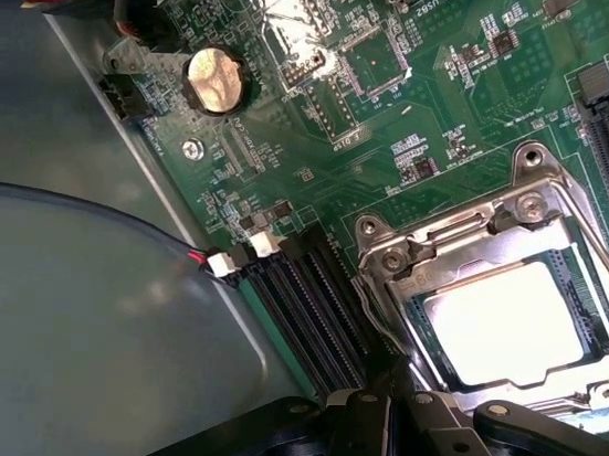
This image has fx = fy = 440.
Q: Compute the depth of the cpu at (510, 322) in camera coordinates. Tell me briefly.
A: The estimated depth of the cpu at (510, 322) from the camera is 14.2 centimetres.
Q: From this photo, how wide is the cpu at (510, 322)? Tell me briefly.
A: The true width of the cpu at (510, 322) is 4.3 centimetres.
